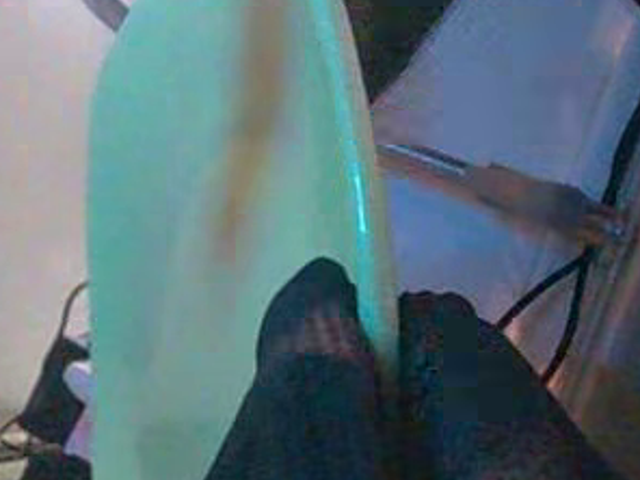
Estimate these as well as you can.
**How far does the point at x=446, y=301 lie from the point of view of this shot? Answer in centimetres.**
8.7

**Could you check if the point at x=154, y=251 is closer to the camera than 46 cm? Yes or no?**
yes

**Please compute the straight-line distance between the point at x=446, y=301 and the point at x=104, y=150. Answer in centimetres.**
17.1

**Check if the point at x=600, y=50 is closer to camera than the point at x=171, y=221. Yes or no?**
no

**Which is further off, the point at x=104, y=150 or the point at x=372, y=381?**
point at x=104, y=150

